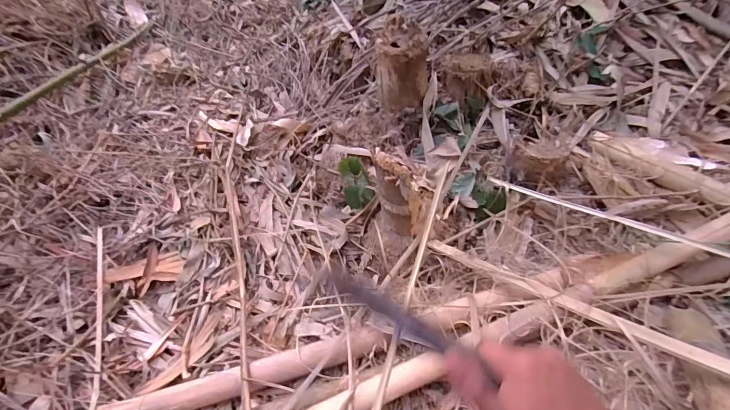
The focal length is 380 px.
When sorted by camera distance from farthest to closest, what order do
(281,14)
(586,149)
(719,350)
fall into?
(281,14)
(586,149)
(719,350)

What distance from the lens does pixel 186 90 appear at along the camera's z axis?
165.5cm

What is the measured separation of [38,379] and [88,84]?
4.316 ft

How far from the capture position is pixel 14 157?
1.192 meters

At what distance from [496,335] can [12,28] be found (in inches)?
87.98

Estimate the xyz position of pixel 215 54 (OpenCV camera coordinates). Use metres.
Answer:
(-0.771, -0.780, 1.979)

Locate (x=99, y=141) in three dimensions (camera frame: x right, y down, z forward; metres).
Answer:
(-0.928, -0.223, 1.344)

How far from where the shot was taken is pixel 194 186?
112.1cm

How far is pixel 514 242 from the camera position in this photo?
77.8cm

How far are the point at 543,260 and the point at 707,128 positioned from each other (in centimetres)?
50.6

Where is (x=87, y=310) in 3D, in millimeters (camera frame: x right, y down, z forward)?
(-601, 230, 831)

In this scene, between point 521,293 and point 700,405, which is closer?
point 700,405

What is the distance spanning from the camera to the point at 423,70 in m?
0.895

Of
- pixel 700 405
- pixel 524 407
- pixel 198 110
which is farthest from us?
pixel 198 110

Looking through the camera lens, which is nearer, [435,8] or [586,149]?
[586,149]

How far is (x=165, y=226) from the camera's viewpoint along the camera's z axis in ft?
3.318

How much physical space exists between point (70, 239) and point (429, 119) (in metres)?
0.978

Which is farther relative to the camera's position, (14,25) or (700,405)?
(14,25)

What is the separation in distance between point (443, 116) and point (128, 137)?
1118mm

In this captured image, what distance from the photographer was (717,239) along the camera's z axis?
639 millimetres

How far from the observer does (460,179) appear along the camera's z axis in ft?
2.758

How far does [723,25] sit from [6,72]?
2303 millimetres

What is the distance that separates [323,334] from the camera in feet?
2.386
